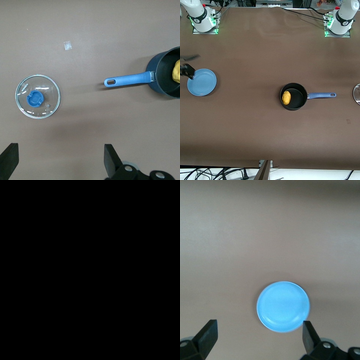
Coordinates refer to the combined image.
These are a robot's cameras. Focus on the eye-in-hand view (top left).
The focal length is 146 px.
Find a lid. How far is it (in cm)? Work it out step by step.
Pixel: (38, 96)
Opposite edges: (15, 96), (60, 96)
Span in pixels = 60 - 15 = 45 px
Actual span ≈ 17.2 cm
Depth = focal length × actual span / span in pixels = 146 × 17.2 / 45 = 55.8 cm
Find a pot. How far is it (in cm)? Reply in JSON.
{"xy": [170, 74], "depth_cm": 53.7}
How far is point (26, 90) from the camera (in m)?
0.558
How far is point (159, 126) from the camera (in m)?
0.570
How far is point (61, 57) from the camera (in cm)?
54.3
